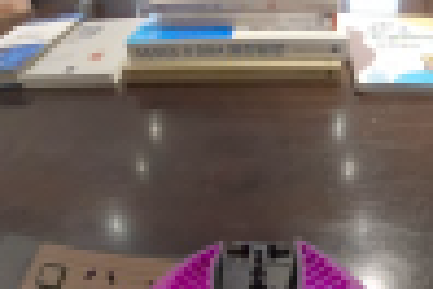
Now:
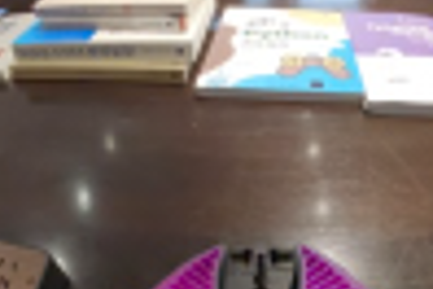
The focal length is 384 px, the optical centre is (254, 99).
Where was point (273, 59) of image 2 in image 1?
[413, 58]
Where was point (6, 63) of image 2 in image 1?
[114, 65]
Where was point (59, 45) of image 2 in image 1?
[191, 43]
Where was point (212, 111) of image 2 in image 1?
[381, 106]
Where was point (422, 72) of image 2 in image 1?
out of view
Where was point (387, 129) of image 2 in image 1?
out of view
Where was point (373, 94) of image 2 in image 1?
out of view
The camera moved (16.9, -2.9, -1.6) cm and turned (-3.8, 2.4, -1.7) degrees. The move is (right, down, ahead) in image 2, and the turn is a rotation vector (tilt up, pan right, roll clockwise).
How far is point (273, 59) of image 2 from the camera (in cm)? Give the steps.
Same point in image 1: (413, 58)
Lens distortion: too large to triangulate
Estimated depth ≈ 49.6 cm
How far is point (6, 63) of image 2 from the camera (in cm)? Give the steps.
Same point in image 1: (114, 65)
Lens distortion: too large to triangulate
Estimated depth ≈ 49.2 cm
